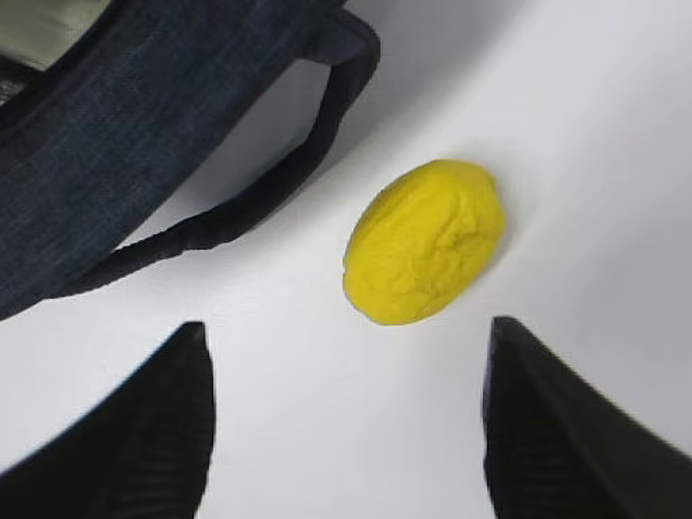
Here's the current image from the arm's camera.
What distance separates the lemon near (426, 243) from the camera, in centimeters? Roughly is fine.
~23 cm
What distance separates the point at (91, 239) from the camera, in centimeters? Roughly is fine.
~17 cm
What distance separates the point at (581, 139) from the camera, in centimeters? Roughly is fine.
~27 cm
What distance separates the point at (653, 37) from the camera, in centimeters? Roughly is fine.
~26 cm
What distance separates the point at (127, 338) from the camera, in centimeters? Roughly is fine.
~32 cm
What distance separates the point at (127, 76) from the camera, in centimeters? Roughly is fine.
~16 cm
